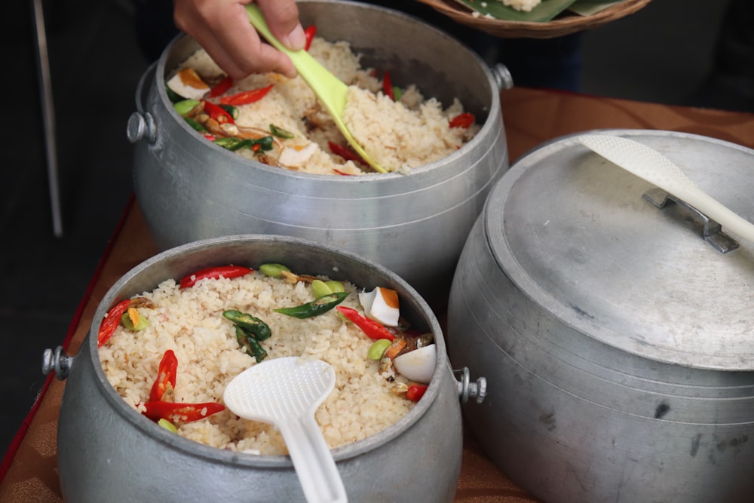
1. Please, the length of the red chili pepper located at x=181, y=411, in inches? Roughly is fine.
2 in
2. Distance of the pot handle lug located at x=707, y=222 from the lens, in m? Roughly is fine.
0.98 m
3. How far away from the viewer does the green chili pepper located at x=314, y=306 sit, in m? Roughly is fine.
1.01 m
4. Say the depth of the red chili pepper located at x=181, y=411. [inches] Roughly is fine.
36 in
